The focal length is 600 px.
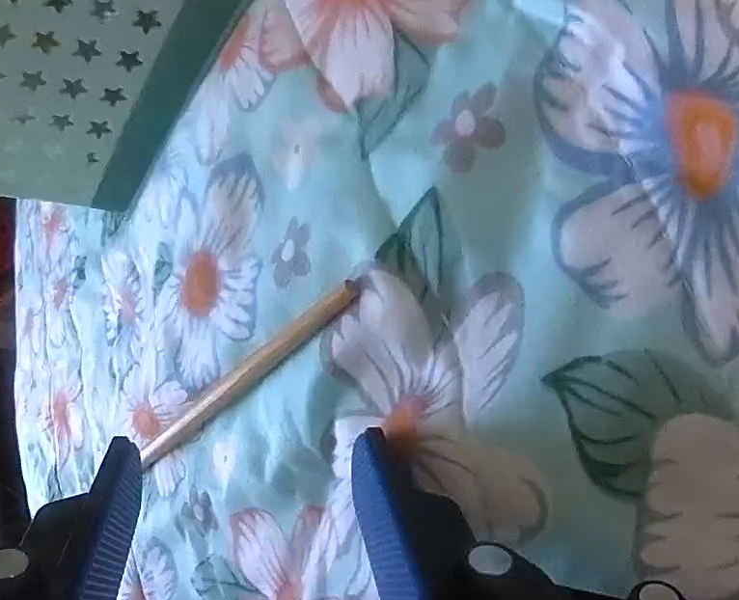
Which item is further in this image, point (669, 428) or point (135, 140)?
point (135, 140)

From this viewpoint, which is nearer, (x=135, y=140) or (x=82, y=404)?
(x=135, y=140)

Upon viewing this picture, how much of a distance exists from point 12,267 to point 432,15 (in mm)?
929

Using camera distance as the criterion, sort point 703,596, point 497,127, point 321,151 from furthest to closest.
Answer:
point 321,151 → point 497,127 → point 703,596

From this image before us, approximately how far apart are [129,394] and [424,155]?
0.167 m

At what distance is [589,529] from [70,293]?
0.995 feet

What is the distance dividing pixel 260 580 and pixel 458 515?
0.093 meters

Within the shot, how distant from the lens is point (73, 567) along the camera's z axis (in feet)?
0.244

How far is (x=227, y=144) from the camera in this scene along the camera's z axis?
0.172 m

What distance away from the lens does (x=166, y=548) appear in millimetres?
202

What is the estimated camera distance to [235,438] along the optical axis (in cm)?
17.1

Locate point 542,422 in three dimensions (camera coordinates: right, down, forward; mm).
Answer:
(32, 22, 104)

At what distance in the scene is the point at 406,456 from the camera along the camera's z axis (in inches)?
4.87

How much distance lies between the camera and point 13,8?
0.513ft

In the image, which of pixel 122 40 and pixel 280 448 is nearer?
pixel 280 448

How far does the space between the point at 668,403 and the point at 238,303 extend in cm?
11.9

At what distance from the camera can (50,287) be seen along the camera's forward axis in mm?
340

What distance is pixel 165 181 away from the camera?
0.209 metres

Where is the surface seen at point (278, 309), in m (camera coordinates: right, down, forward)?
(-0.024, 0.002, 0.155)

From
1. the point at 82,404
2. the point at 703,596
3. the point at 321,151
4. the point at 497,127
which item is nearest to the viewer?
the point at 703,596

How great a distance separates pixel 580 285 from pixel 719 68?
4.7 centimetres

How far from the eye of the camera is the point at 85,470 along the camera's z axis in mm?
280

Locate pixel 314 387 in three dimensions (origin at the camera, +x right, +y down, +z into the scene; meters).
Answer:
(-0.014, 0.022, 0.147)
